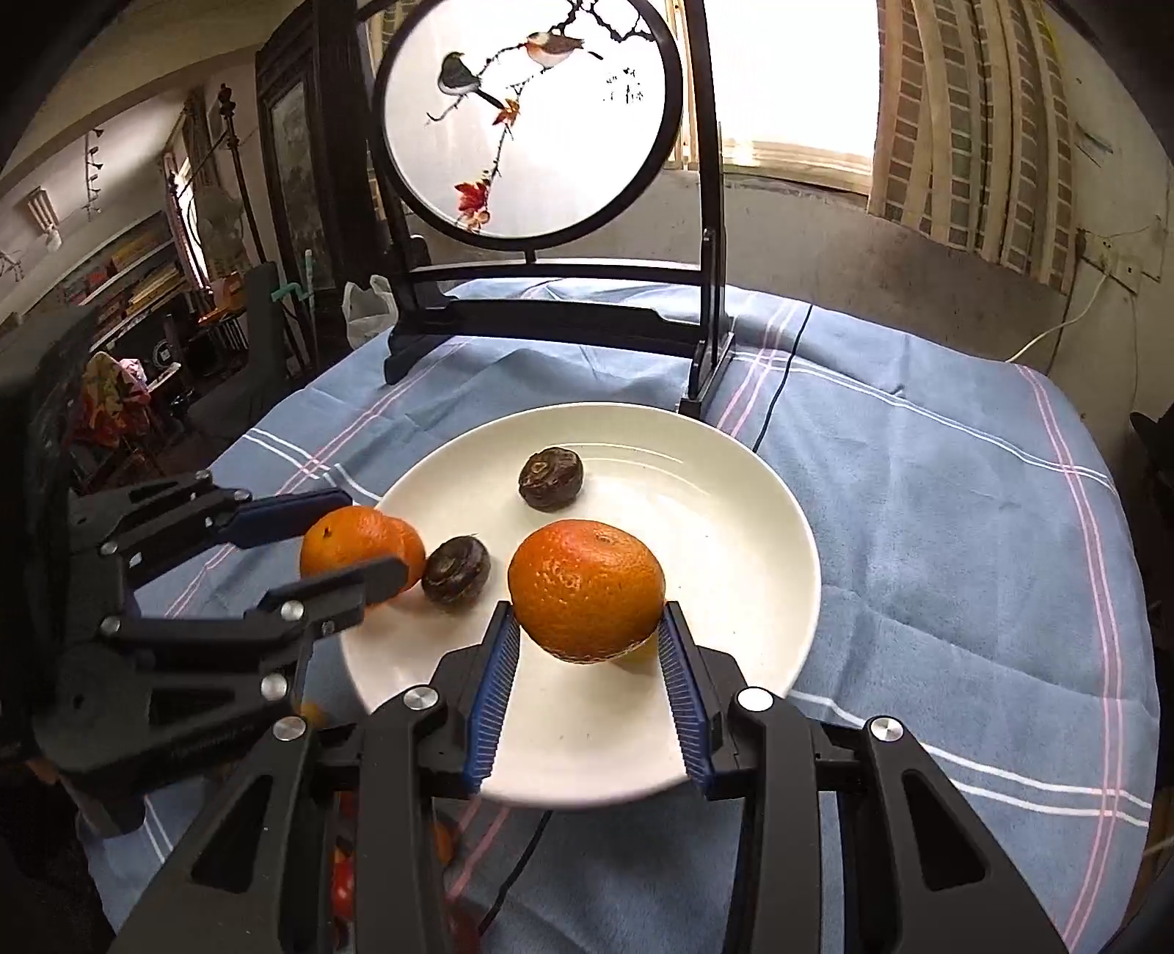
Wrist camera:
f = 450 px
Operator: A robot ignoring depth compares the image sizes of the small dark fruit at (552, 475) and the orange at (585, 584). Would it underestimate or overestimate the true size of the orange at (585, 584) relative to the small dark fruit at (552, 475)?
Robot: overestimate
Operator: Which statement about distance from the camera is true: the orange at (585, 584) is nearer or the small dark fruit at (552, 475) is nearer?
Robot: the orange is nearer
